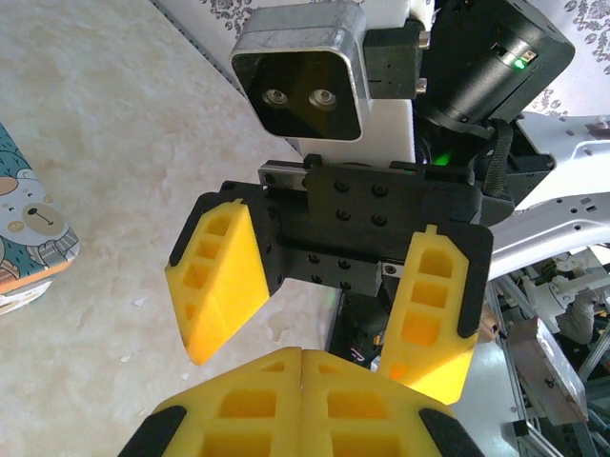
Query: Is it more than 52 centimetres from the camera to the surface at <111, 255>?
Result: No
Query: Is it more than 25 centimetres from the camera to the surface at <337, 115>?
Result: No
Query: Is it more than 7 centimetres from the camera to the surface at <200, 427>?
Result: No
